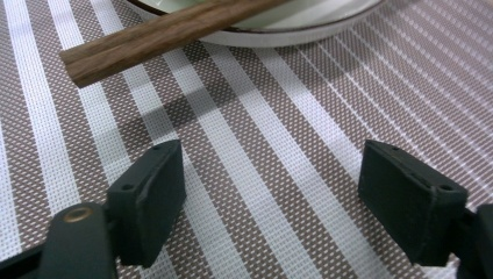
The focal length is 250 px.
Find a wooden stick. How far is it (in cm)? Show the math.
Position in the image: (105, 56)
Opposite edges: (169, 14), (180, 45)
Apparent size = √((180 - 169)² + (45 - 14)²) = 33 px
Physical size ≈ 1.2 cm
Depth = focal length × physical size / apparent size = 250 × 1.2 / 33 = 9.1 cm
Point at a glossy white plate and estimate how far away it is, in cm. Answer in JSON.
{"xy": [300, 28], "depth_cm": 10.4}
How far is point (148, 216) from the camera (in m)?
0.064
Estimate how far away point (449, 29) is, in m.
0.154
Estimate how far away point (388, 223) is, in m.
0.076
